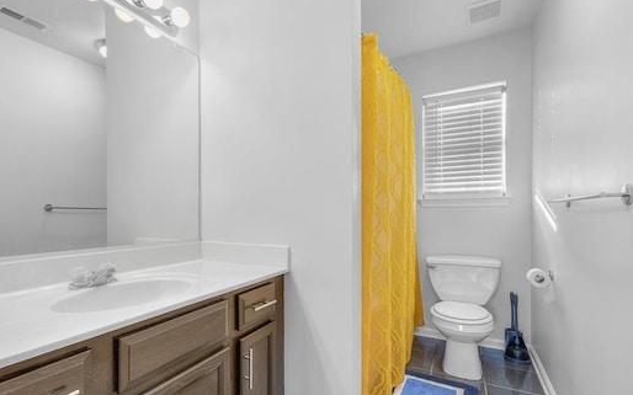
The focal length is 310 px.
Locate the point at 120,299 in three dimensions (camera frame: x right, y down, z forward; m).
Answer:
(-0.75, 0.39, 1.12)

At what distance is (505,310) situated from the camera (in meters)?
2.52

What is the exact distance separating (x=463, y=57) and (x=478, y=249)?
5.16 ft

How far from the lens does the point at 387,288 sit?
1647 millimetres

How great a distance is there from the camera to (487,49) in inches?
104

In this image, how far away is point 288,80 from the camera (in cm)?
149

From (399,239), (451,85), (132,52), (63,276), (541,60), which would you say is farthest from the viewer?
(451,85)

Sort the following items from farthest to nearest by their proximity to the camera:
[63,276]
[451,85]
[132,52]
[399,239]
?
[451,85] → [399,239] → [132,52] → [63,276]

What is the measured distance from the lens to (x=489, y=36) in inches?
104

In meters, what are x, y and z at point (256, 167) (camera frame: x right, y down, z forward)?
(-0.30, -0.14, 1.54)

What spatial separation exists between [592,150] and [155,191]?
197 cm

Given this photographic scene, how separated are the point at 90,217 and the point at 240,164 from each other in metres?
0.71

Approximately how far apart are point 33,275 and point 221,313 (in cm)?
68

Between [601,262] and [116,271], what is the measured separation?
1.92 meters

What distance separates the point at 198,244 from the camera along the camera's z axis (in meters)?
1.67

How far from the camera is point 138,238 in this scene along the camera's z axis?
146 cm

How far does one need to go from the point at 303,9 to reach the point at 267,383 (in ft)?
5.54

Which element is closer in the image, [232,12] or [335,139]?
[335,139]

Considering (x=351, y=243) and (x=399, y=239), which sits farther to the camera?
(x=399, y=239)

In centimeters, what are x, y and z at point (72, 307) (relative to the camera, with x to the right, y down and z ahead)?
(-81, 36, 96)

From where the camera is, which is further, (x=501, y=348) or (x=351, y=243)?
(x=501, y=348)

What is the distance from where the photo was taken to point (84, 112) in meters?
1.25

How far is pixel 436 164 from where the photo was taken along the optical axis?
2778 millimetres
